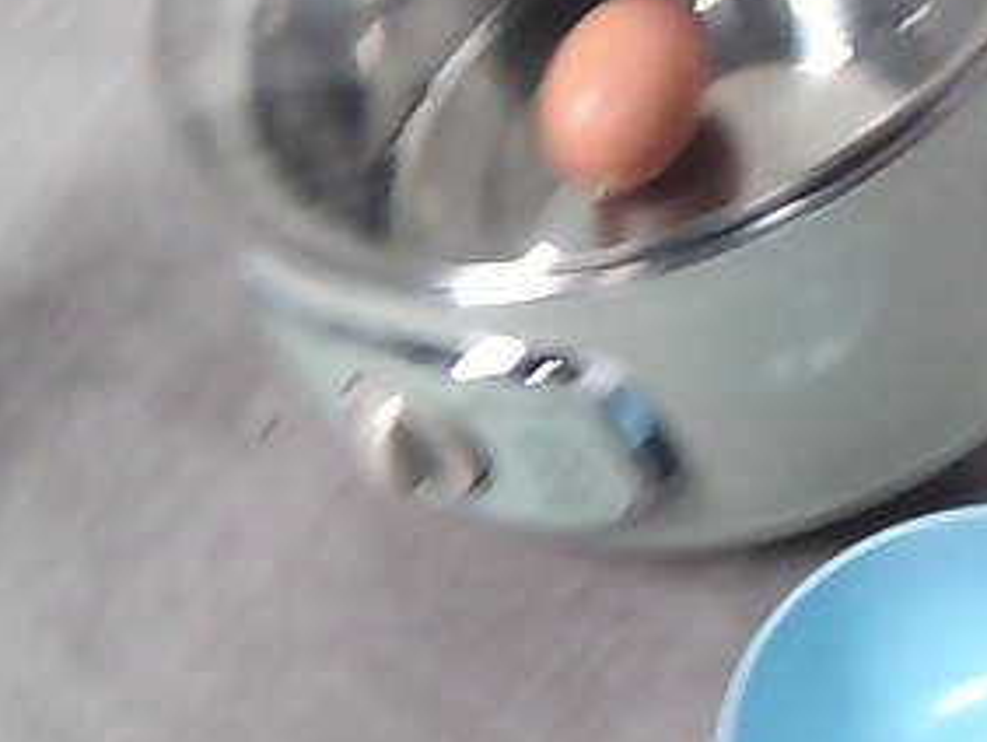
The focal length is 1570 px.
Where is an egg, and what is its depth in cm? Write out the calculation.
Location: (624, 89)
Endpoints: (552, 166), (696, 22)
Span in the image = √((696 − 552)² + (166 − 22)²) = 204 px
Actual span ≈ 5.3 cm
Depth = focal length × actual span ÷ span in the image = 1570 × 5.3 ÷ 204 = 40.8 cm
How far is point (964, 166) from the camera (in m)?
0.325
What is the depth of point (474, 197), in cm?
46.8
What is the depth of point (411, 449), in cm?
38.2
